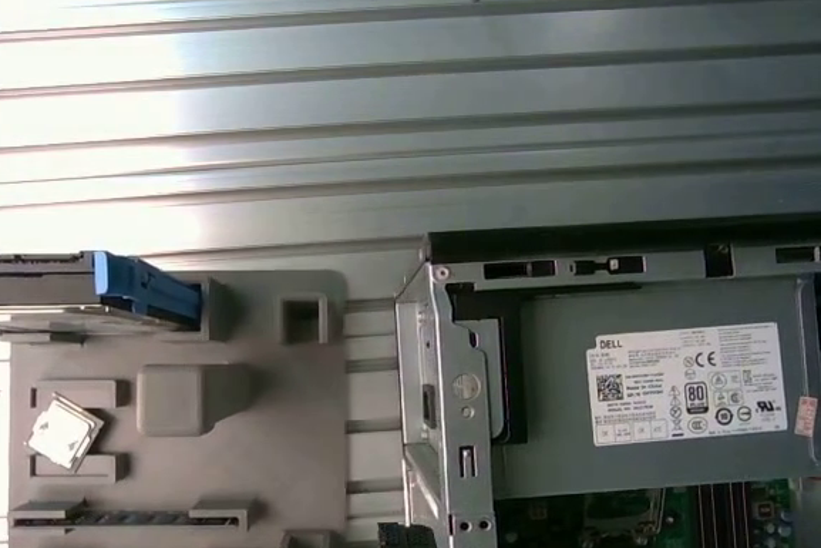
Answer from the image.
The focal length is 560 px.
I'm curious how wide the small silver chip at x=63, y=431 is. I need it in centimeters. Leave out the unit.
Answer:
3.5
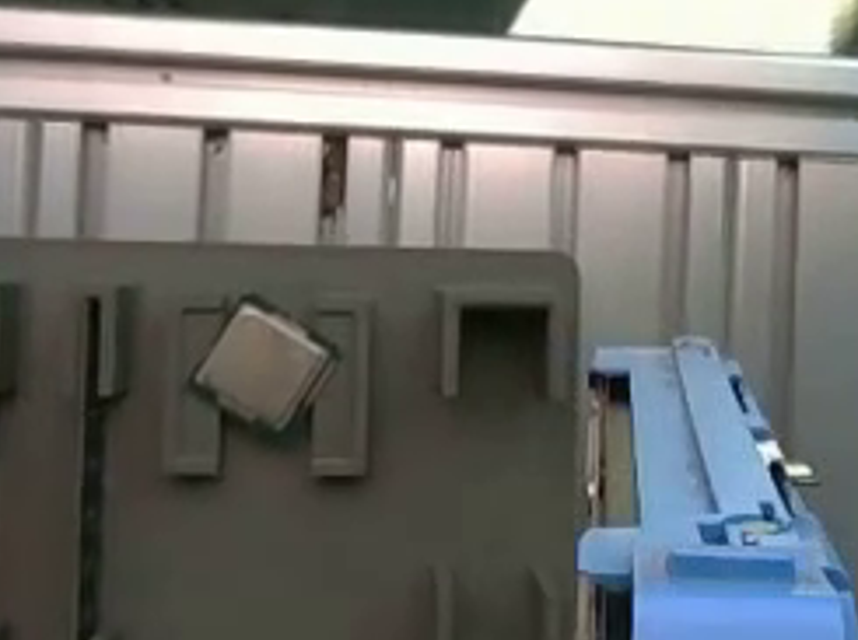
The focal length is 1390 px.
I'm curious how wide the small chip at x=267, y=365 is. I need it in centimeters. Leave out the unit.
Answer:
3.6
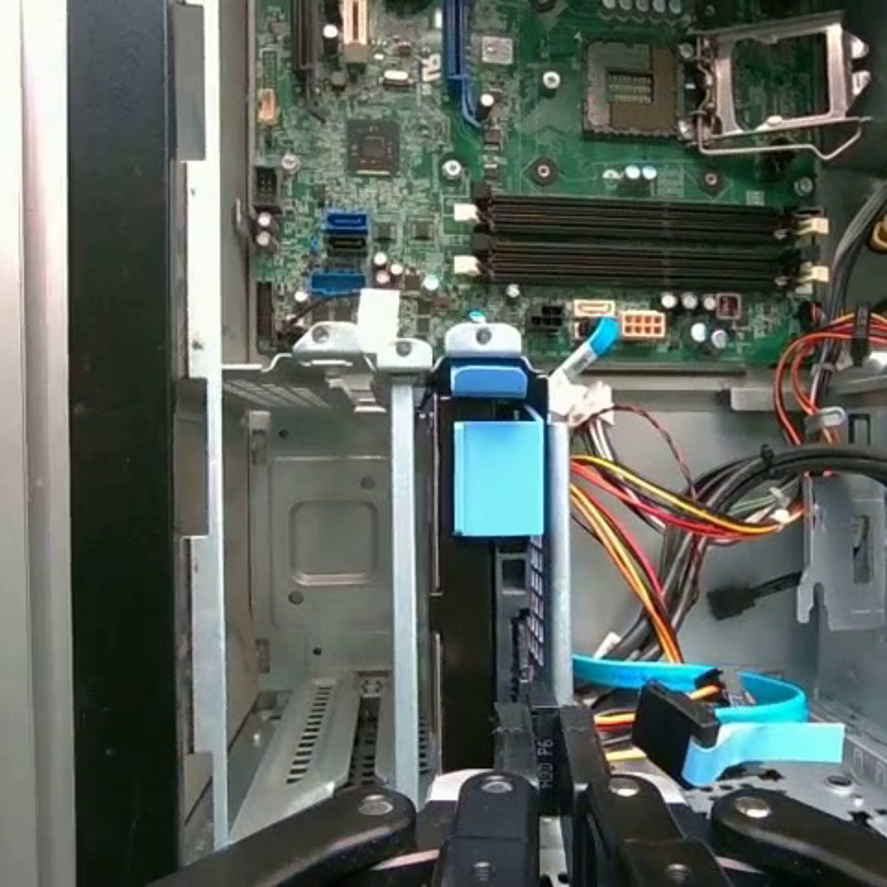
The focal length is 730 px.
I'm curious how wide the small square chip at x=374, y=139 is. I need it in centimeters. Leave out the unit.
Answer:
2.2
